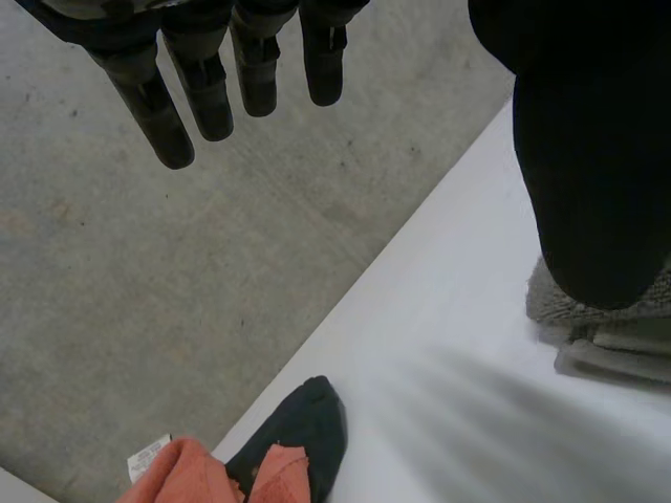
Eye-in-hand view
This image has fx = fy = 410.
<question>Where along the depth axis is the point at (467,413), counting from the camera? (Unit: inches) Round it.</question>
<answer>around 11 inches</answer>
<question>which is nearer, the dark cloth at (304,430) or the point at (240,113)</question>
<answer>the dark cloth at (304,430)</answer>
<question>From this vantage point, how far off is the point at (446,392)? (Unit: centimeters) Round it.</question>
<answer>around 32 centimeters</answer>
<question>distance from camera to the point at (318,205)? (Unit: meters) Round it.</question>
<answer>around 0.69 meters</answer>
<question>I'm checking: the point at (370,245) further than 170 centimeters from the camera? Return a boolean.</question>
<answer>false</answer>
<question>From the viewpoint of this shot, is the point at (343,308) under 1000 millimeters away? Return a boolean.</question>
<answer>true</answer>
